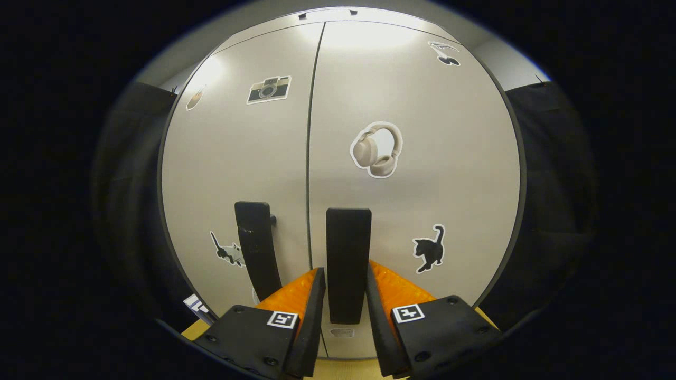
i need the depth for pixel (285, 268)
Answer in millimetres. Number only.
161
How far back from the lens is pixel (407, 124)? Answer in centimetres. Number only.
13.7
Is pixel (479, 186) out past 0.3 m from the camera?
no
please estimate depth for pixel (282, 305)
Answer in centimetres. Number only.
7.7
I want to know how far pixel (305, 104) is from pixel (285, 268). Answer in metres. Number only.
0.193
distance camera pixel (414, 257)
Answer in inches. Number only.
5.9
